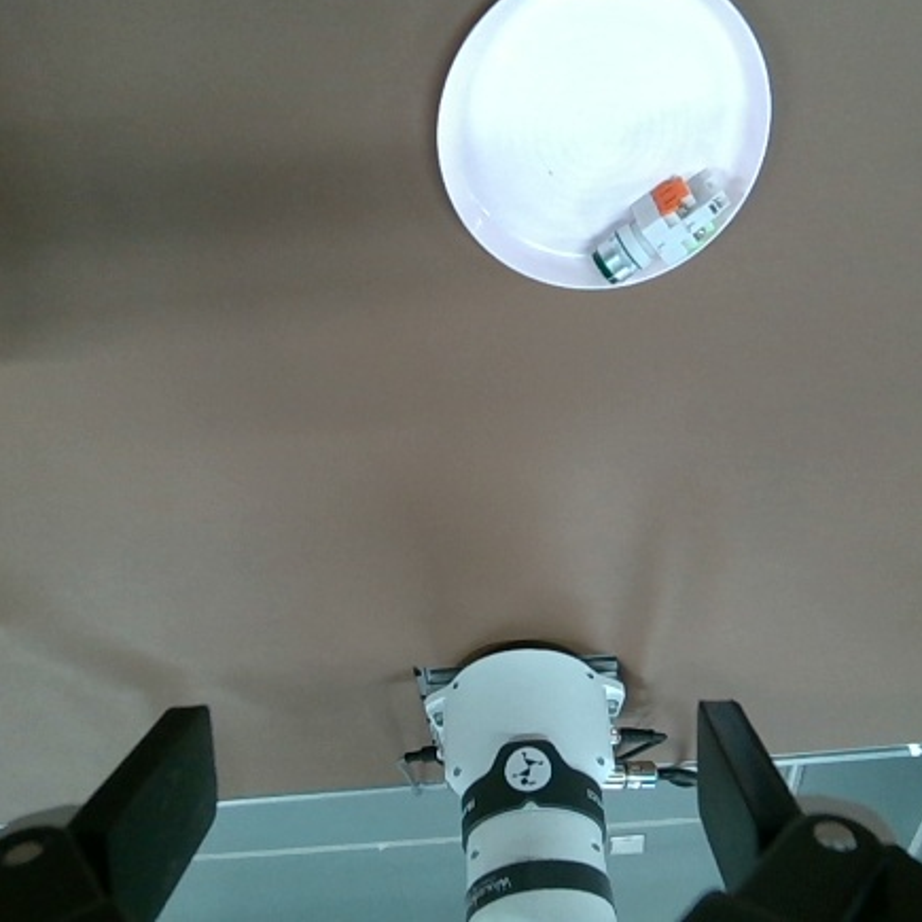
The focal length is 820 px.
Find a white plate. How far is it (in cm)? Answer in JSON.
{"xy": [611, 79], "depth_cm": 45.0}
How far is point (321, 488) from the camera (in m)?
0.62
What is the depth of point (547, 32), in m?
0.43
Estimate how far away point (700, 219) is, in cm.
46.4
